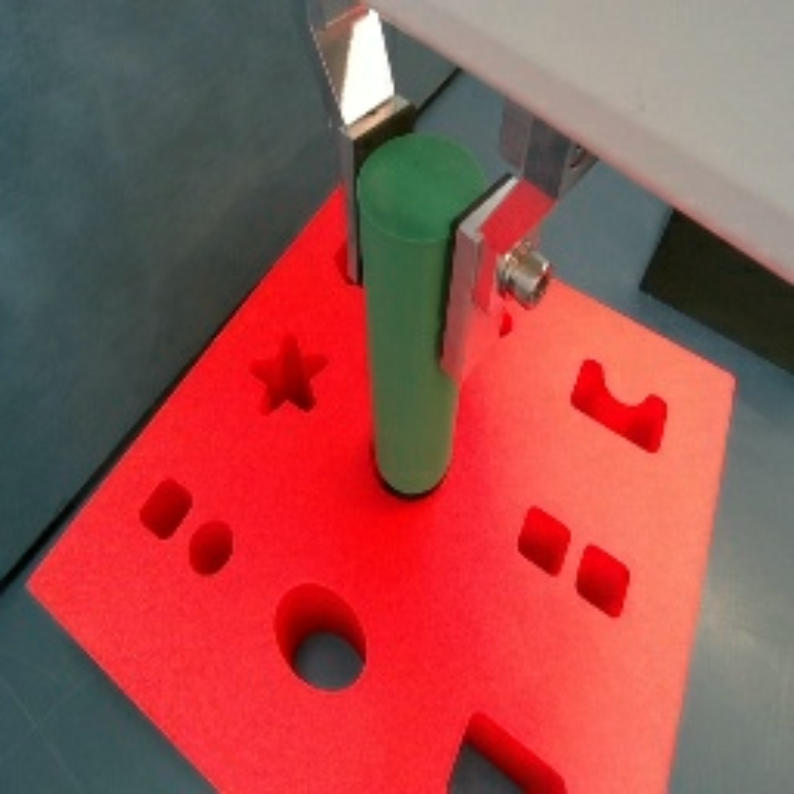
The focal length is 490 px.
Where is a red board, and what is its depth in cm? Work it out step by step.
Pixel: (535, 609)
Edges: (142, 438), (687, 653)
Size in pixels = √((687 − 142)² + (653 − 438)²) = 586 px
Actual size ≈ 23.2 cm
Distance = focal length × actual size ÷ size in pixels = 490 × 23.2 ÷ 586 = 19.4 cm
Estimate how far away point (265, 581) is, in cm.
19.0
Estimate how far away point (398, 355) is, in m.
0.143
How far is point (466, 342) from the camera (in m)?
0.128
